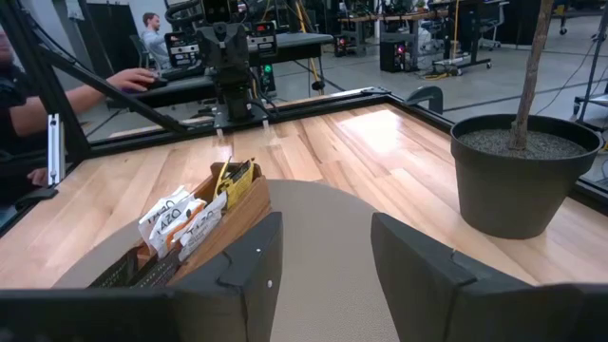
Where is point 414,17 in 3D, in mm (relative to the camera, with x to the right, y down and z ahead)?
(1705, -2330, 4603)

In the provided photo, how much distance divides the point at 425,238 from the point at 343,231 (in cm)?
27.3

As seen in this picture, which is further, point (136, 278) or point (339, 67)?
point (339, 67)

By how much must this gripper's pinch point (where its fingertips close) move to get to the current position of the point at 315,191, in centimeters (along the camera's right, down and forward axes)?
(1.0, 0.8, 32.5)

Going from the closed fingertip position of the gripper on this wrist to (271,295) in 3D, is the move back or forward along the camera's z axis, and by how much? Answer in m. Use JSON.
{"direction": "back", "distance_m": 0.025}

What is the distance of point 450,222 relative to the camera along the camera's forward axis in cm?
34.3

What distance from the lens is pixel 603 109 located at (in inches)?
103.54

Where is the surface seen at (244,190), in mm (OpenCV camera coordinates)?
(-65, 21, 355)

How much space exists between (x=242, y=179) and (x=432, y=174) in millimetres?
271

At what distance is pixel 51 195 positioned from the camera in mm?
528

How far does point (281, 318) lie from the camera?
10.18 inches

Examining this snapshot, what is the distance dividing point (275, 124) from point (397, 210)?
425 mm

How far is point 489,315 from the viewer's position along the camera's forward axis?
0.169 feet

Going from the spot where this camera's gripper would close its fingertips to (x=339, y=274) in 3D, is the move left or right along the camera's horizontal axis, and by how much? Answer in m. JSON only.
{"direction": "right", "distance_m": 0.026}

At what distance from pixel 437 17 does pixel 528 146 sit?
5157mm

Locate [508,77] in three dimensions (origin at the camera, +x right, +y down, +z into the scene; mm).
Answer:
(2708, -1242, 3987)

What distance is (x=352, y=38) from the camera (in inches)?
220.70

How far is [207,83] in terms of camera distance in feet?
3.371

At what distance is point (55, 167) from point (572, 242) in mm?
801

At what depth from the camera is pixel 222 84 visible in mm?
678

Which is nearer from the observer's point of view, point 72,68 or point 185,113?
point 72,68

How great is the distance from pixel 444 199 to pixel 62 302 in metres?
0.403

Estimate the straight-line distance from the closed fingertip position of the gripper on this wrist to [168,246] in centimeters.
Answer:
19.4

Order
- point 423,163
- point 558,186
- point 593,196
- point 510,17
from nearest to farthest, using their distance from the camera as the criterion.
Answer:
1. point 558,186
2. point 593,196
3. point 423,163
4. point 510,17

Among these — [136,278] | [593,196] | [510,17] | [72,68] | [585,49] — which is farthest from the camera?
[510,17]

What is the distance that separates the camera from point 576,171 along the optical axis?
0.259 metres
